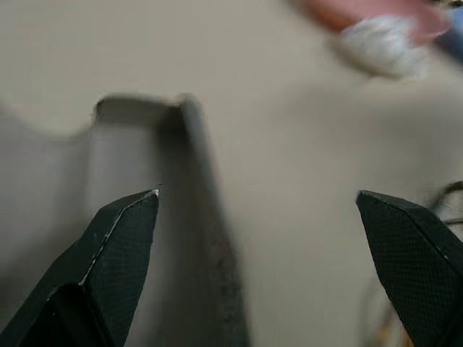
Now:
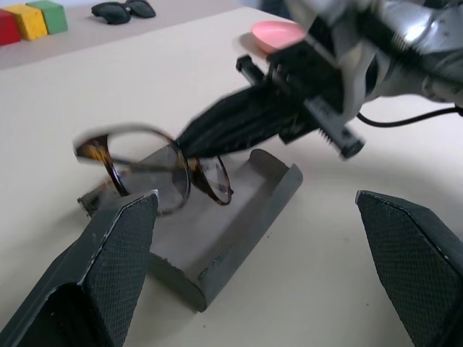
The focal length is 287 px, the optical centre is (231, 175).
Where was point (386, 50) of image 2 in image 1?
moved
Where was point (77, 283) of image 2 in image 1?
on the gripper
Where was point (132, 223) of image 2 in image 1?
on the gripper
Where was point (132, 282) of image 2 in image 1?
on the gripper
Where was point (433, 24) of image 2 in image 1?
out of view
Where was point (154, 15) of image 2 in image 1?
out of view
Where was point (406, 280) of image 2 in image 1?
on the gripper
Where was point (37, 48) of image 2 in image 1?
out of view
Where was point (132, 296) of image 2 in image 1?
on the gripper
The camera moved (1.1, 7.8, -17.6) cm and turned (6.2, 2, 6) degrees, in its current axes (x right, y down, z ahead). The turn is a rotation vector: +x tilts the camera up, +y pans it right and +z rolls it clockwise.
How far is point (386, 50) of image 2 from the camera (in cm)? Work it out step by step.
Match in image 1: it moved, so can't triangulate
Estimated depth ~ 12.4 cm
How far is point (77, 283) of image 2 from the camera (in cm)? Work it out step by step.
Match in image 1: it moves with the camera, so can't triangulate
Estimated depth ~ 5.6 cm
